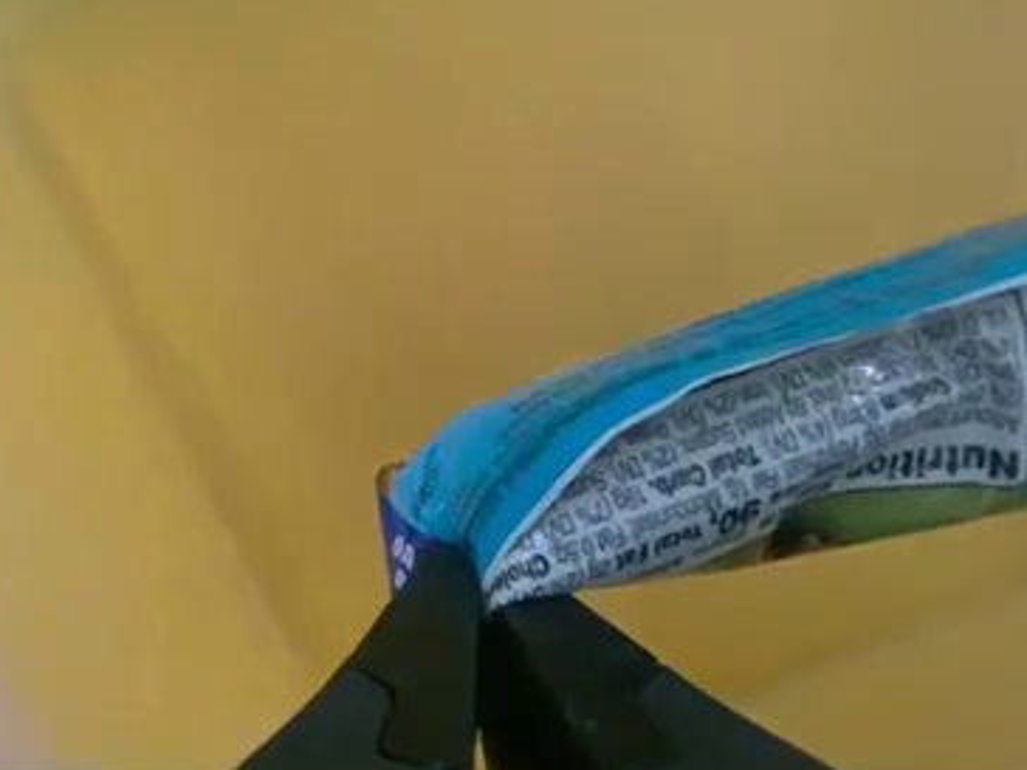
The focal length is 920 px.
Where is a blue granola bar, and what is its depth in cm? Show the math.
Location: (825, 410)
Edges: (808, 285), (880, 537)
Size in pixels = sqrt((880 - 808)^2 + (537 - 285)^2) = 262 px
Physical size: about 2.8 cm
Depth = focal length * physical size / size in pixels = 920 * 2.8 / 262 = 9.8 cm
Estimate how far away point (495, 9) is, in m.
0.142
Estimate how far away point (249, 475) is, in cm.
15.6
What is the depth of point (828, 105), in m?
0.138
